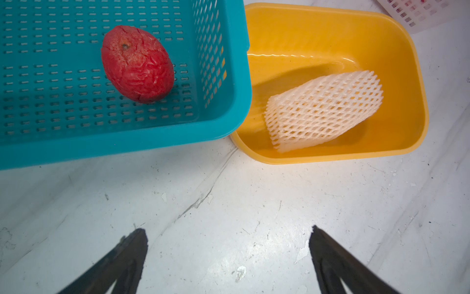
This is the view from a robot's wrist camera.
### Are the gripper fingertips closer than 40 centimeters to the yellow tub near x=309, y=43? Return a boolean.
true

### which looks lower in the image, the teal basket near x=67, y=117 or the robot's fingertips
the robot's fingertips

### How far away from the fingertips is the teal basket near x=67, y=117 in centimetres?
23 centimeters

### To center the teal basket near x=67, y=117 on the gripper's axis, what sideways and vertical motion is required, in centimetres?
left 19 centimeters / up 3 centimeters

